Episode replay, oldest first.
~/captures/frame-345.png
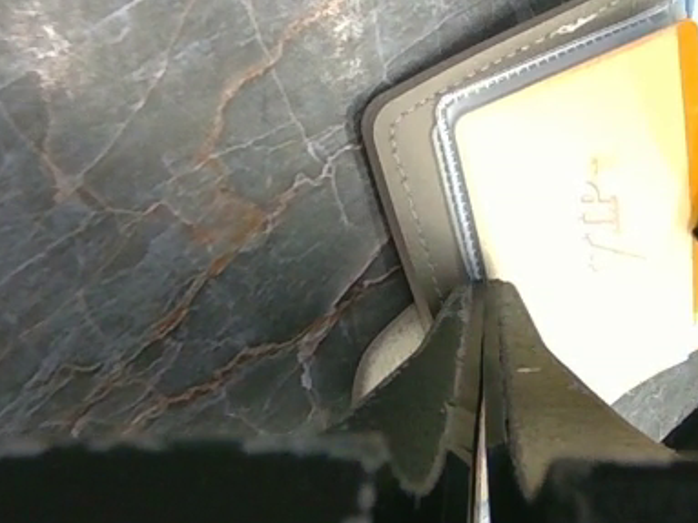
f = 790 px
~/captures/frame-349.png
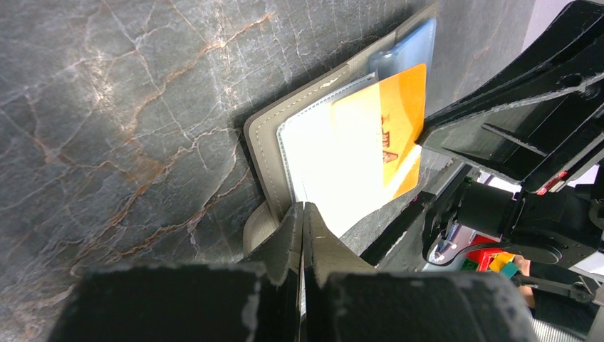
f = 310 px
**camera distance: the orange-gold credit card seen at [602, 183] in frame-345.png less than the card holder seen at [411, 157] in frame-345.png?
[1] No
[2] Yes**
[1]

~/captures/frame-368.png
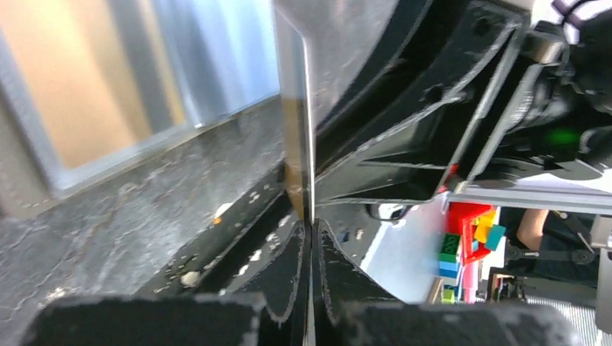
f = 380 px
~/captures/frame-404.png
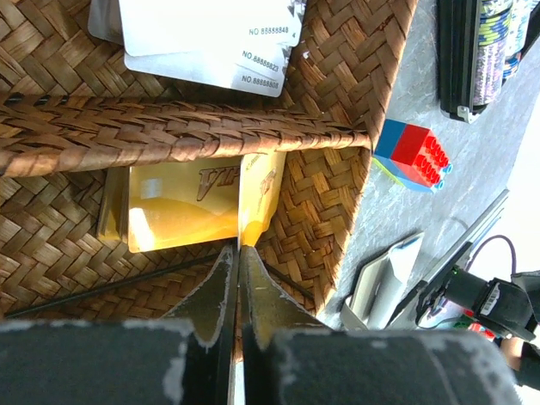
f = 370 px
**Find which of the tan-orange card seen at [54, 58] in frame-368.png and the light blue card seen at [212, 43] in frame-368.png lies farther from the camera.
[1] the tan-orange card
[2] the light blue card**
[2]

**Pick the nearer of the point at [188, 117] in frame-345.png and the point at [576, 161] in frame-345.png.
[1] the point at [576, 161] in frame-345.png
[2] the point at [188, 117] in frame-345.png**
[2]

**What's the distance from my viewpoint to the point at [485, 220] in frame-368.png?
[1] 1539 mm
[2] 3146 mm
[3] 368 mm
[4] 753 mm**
[4]

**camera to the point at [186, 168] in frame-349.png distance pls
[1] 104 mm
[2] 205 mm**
[1]

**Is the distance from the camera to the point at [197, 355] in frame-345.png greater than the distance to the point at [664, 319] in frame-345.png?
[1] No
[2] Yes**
[1]

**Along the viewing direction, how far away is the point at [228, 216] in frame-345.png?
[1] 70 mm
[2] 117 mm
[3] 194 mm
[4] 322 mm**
[2]

